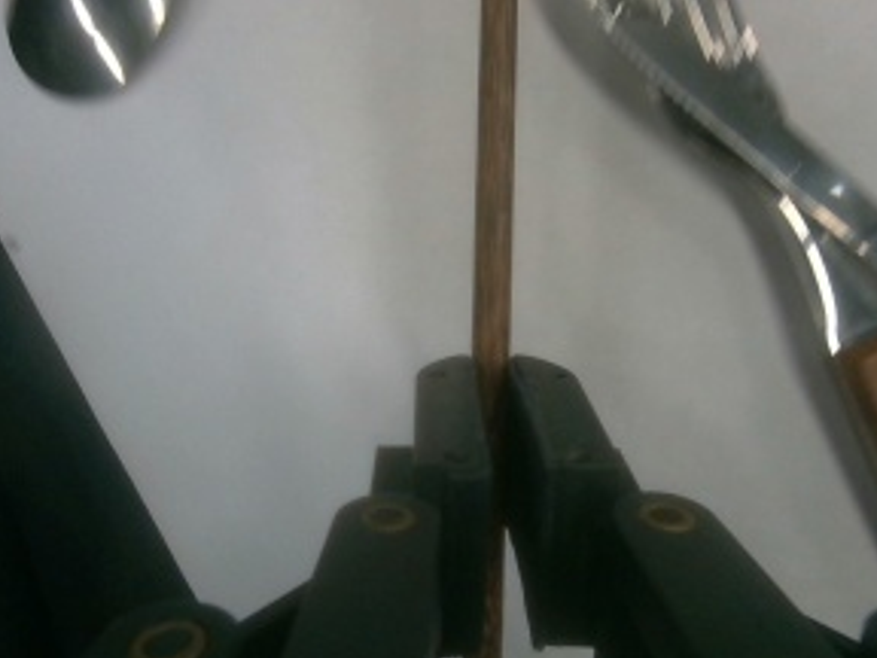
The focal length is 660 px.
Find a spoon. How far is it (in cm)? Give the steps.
Pixel: (83, 38)
Opposite edges: (13, 47), (153, 47)
Size in the image = 153 - 13 = 140 px
True size ≈ 3.2 cm
Depth = focal length · true size / size in the image = 660 · 3.2 / 140 = 15.1 cm
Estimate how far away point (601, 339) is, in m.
0.140
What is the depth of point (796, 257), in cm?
13.7
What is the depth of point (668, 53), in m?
0.141
